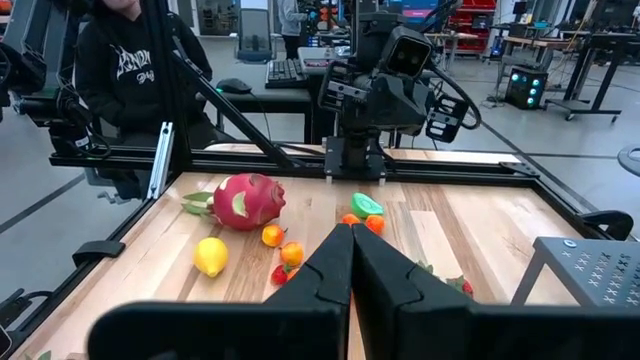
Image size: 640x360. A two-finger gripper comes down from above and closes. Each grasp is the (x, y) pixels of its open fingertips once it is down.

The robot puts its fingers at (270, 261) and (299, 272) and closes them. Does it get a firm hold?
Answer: Yes

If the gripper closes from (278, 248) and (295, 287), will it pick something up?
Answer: Yes

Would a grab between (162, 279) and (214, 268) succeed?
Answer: No

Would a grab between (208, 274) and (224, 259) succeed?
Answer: No

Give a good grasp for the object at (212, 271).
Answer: [[186, 270], [236, 259]]

